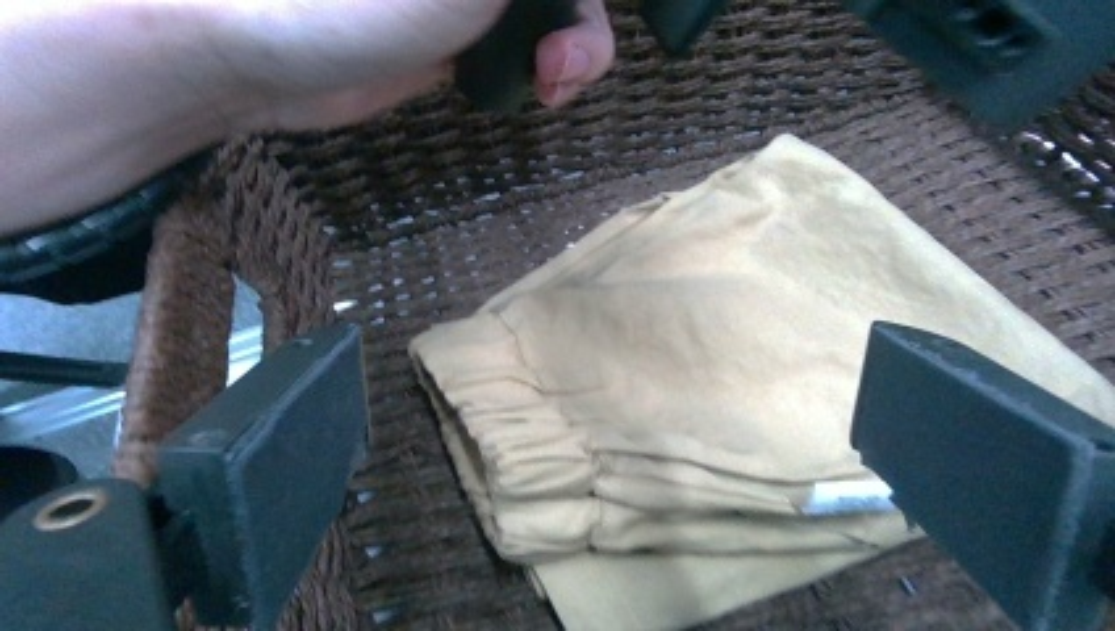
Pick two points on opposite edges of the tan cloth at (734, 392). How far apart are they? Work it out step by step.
Physical span ~ 20.9 cm
Edge pixels: (489, 538), (958, 261)
Apparent span = sqrt((958 - 489)**2 + (538 - 261)**2) = 545 px
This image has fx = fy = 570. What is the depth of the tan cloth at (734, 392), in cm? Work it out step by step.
Depth = focal length * physical span / apparent span = 570 * 20.9 / 545 = 21.9 cm
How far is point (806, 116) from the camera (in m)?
0.32
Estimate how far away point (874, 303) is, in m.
0.23
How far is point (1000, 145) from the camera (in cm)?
29.7
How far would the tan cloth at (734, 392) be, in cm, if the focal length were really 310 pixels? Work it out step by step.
Depth = focal length * physical span / apparent span = 310 * 20.9 / 545 = 11.9 cm
